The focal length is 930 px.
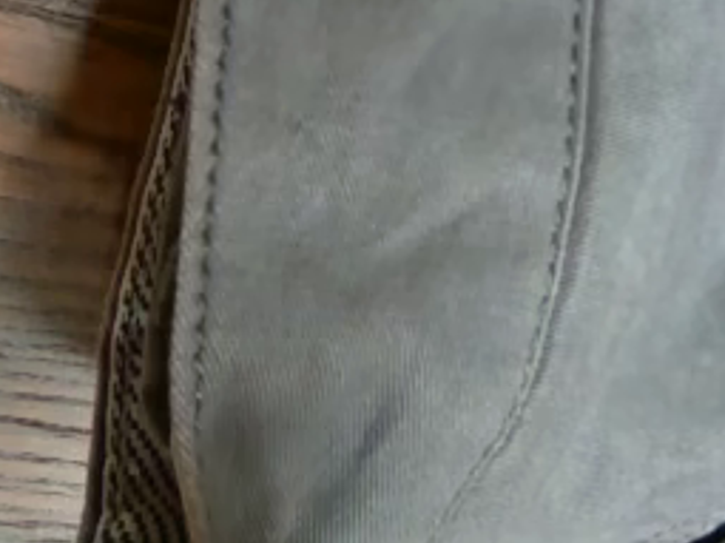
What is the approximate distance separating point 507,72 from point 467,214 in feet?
0.067

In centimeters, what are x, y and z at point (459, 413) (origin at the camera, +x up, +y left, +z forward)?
(-2.2, -1.5, 14.7)

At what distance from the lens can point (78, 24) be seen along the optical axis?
109 millimetres

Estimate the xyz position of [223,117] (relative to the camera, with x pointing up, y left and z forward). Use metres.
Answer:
(0.020, 0.018, 0.119)

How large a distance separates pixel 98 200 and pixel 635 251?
8.2 cm

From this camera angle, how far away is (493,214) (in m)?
0.138

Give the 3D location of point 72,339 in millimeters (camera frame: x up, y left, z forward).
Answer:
(-9, 40, 124)

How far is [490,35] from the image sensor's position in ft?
0.418

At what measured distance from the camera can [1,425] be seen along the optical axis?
4.95 inches

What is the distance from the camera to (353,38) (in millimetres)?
122

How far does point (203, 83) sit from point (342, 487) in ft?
0.220

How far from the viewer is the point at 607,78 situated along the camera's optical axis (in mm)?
135

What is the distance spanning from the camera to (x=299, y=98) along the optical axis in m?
0.122

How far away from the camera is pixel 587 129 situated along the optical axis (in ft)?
0.449

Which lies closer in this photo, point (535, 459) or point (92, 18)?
point (92, 18)

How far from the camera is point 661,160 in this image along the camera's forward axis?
5.68 inches

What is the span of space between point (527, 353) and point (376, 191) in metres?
0.038

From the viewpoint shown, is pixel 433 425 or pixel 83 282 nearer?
pixel 83 282

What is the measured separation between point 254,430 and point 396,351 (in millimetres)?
24

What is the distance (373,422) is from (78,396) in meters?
0.045

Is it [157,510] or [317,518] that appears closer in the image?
[157,510]
